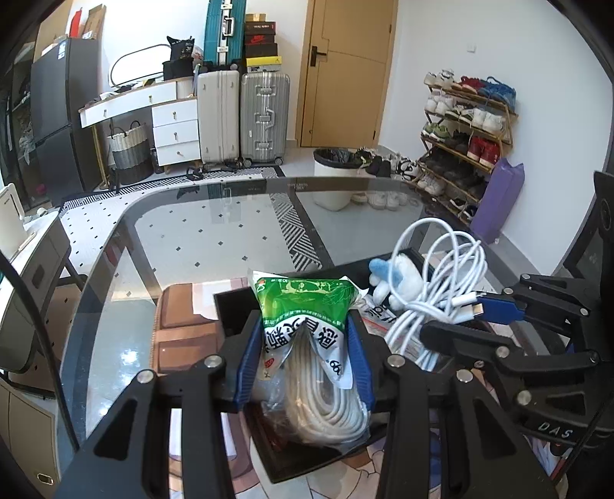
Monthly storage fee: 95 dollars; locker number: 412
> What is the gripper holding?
A green and white plastic bag
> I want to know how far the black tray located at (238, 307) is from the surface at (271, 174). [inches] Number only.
62.6
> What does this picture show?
It shows robot grippers handling a bag and white cable above a black box on a table in a room.
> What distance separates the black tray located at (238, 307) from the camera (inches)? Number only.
6.0
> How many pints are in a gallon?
Eight pints
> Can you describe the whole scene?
Black robot grippers are working over a black box on a glass-topped table, with bundles of white cable and a green and white bag. Behind the table are suitcases, a white set of drawers, a wooden door and a rack full of shoes.
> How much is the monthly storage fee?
The monthly storage fee is 95 dollars.
